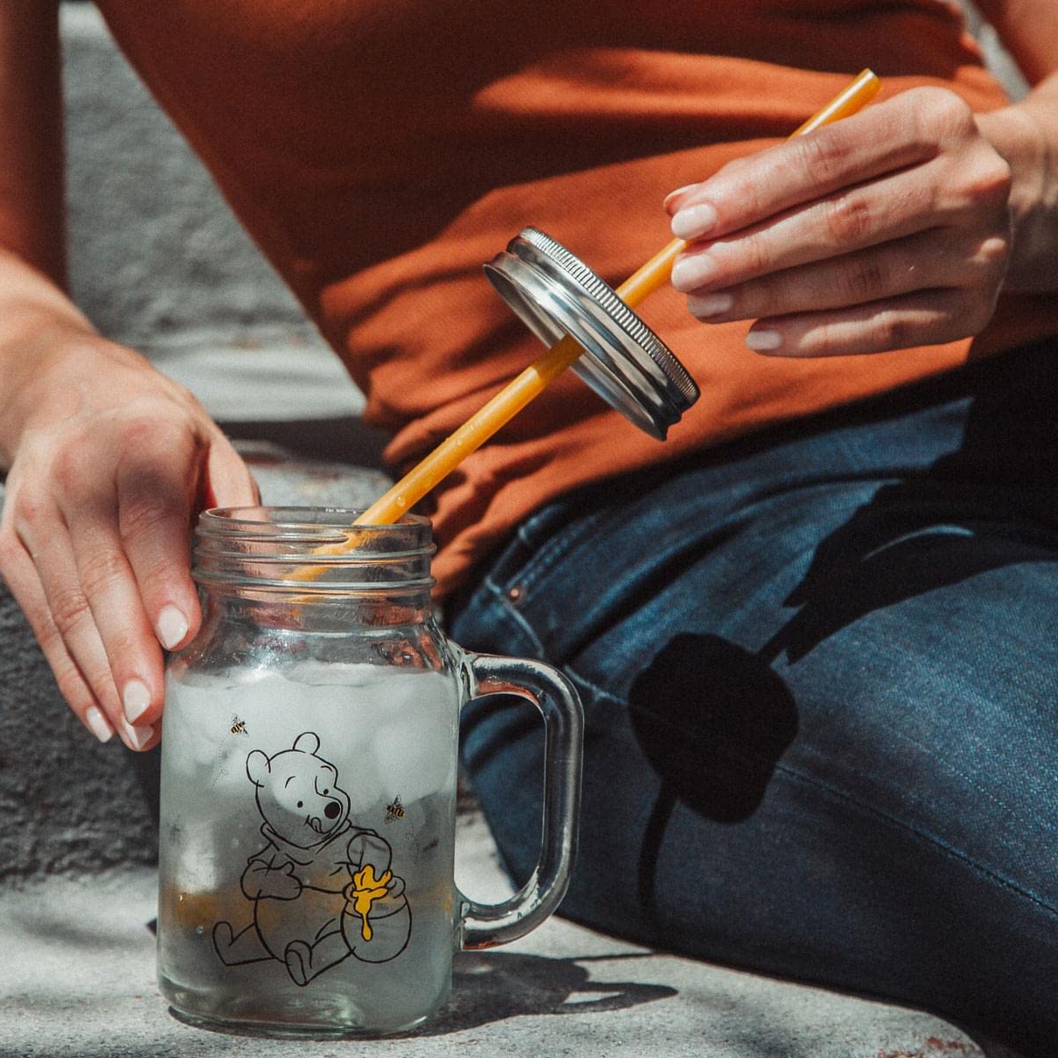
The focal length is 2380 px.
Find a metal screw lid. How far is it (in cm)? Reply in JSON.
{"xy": [594, 329], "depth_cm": 62.8}
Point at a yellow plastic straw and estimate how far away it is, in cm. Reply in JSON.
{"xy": [554, 358], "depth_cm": 65.0}
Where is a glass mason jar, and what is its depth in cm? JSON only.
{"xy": [332, 782], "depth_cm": 63.2}
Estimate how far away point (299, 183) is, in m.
0.822
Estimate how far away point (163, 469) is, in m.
0.691
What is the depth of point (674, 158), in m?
0.787
